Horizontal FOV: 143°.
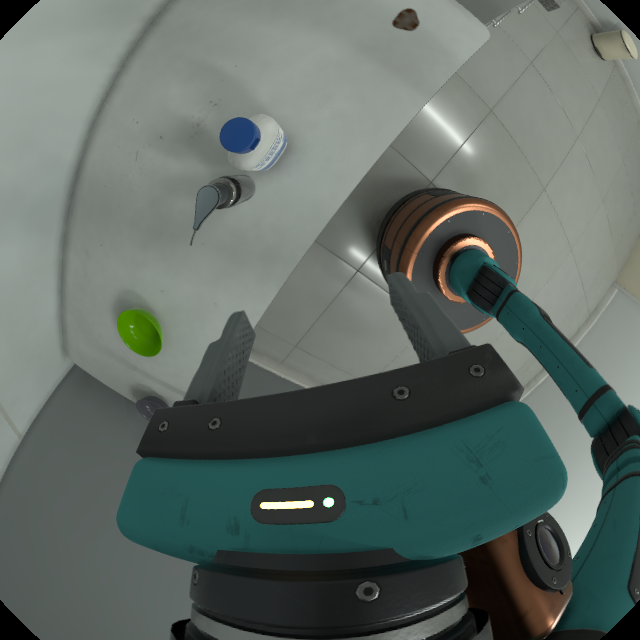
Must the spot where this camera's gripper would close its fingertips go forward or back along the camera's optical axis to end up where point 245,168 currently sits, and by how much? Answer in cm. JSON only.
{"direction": "forward", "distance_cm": 12.2}

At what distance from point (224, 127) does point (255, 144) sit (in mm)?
39

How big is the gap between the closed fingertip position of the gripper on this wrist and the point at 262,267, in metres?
0.383

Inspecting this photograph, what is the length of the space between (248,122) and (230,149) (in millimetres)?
34

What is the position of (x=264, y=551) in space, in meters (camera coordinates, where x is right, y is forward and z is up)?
(-0.010, 0.032, -0.042)

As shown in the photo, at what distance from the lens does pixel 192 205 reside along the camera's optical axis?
16.74 inches

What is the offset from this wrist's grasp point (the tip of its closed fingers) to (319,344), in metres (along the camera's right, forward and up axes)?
(-0.001, 1.408, -0.158)

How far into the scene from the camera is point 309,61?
287 millimetres

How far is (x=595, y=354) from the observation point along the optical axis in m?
1.360

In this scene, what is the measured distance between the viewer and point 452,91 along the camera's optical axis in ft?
2.549

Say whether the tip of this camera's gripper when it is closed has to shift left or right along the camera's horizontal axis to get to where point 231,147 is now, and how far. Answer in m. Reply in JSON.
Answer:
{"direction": "left", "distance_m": 0.088}

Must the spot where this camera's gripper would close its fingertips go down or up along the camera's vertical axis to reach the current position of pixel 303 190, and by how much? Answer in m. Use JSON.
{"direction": "up", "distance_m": 0.228}

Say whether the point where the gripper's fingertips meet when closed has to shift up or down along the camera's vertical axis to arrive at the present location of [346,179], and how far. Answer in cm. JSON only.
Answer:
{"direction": "up", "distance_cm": 24.7}

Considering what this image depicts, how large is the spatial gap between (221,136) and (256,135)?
0.120ft

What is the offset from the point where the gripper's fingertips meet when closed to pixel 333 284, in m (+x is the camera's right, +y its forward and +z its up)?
(0.073, 1.196, 0.180)

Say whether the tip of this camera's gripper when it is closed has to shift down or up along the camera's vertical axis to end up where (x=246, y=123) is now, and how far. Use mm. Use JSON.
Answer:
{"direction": "up", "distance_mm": 187}

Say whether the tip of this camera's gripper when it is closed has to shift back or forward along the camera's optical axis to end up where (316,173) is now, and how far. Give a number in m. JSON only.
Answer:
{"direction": "forward", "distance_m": 0.257}

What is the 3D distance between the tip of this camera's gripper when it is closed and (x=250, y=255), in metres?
0.384

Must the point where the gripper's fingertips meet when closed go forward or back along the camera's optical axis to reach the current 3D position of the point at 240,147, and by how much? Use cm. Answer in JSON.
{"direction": "forward", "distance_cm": 5.6}

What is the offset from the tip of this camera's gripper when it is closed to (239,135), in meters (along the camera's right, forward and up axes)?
(-0.079, 0.049, 0.176)
